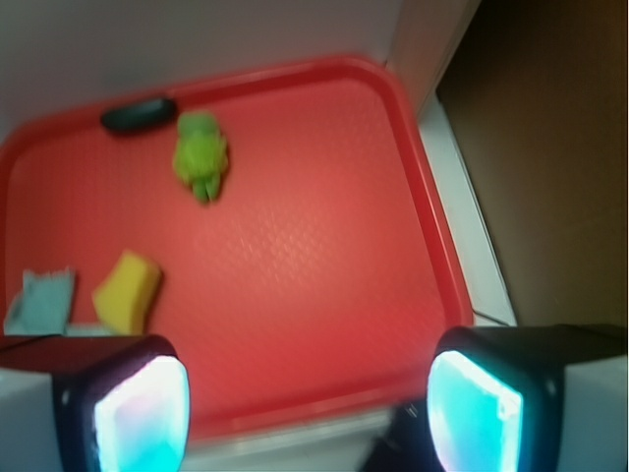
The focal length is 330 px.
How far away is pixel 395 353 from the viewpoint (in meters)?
0.30

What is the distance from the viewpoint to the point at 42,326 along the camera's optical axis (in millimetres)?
308

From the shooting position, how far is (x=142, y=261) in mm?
302

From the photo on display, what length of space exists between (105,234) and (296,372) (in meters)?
0.24

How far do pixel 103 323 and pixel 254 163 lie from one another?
21.5 centimetres

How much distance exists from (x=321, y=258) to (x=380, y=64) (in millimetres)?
218

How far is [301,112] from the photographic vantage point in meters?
0.35

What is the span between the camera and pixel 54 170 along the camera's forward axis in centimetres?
34.1

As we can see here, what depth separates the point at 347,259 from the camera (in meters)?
0.32

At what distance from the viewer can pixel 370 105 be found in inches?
13.63

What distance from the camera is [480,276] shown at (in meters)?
0.33

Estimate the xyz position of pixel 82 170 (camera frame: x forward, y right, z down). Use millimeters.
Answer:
(340, -236, -76)

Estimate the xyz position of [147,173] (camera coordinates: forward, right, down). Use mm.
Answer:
(337, -159, -71)

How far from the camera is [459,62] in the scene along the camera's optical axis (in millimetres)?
316

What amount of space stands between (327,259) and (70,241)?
0.27 metres

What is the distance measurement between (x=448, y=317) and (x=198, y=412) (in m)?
0.25

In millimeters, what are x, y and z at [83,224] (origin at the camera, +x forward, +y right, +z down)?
(330, -226, -17)

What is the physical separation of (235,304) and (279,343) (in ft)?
0.18
